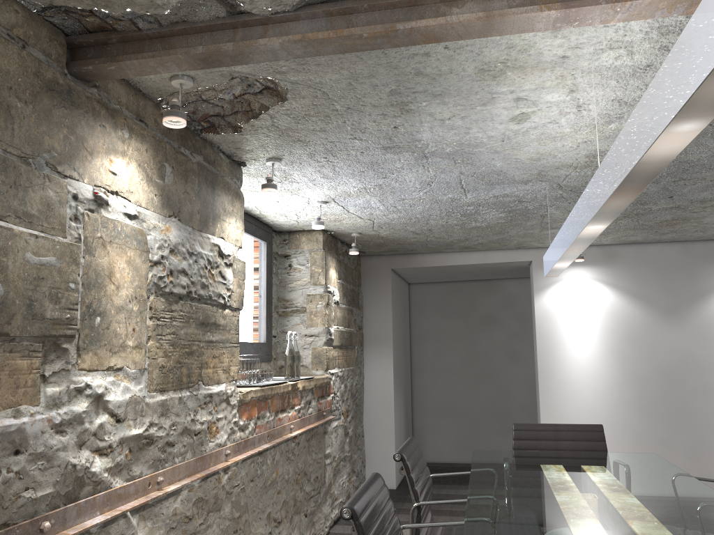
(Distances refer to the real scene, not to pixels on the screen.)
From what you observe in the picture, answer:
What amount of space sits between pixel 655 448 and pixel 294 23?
194 inches

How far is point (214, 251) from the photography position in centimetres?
264

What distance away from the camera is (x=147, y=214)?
216 cm

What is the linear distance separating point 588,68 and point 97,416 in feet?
6.18

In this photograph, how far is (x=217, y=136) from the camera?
261 centimetres

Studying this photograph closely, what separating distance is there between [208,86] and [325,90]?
40 centimetres

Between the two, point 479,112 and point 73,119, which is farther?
point 479,112

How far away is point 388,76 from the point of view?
2062 mm

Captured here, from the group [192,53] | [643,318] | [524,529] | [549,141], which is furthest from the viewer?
[643,318]

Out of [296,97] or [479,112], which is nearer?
[296,97]

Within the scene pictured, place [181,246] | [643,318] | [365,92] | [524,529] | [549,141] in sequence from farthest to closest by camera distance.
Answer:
[643,318] → [549,141] → [181,246] → [365,92] → [524,529]

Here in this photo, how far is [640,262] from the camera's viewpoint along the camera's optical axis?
5415 mm

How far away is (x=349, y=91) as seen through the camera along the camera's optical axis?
2173 millimetres

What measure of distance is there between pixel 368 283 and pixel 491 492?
3641 millimetres

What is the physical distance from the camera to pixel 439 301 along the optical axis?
279 inches

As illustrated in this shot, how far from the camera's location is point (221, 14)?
1.69m

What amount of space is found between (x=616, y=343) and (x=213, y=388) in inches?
157

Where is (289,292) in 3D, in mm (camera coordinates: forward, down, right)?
(4598, 189, -500)

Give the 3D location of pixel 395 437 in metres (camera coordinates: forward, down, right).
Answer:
(5.66, 1.55, 0.35)

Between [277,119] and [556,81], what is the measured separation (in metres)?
1.04

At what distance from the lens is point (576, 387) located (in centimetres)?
539

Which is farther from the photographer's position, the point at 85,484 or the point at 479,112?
the point at 479,112

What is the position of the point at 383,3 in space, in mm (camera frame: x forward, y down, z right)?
(1618, -691, 68)
